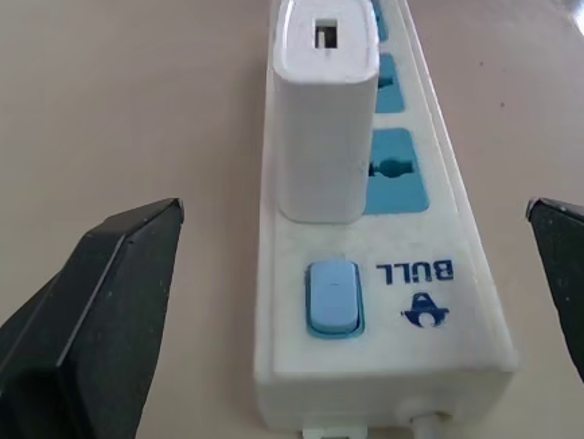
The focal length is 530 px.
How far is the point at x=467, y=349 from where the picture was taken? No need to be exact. 0.11 meters.
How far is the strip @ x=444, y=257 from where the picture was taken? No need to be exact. 0.13 meters.
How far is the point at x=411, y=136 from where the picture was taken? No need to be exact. 0.16 meters.
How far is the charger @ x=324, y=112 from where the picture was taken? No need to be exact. 0.11 meters.
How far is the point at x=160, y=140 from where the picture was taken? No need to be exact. 0.20 meters.
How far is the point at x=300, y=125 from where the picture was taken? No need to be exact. 0.11 meters.
